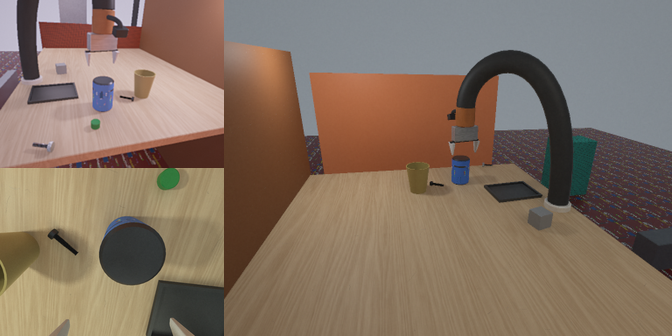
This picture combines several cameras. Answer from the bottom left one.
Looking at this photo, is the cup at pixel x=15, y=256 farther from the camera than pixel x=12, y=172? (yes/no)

No

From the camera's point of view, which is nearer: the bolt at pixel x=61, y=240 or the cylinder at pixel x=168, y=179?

The cylinder

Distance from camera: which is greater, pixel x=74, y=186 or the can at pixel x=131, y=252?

Pixel x=74, y=186

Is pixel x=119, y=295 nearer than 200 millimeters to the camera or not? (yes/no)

No

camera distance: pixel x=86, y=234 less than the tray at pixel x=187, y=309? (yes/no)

Yes

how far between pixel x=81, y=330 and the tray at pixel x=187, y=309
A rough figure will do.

~24 centimeters

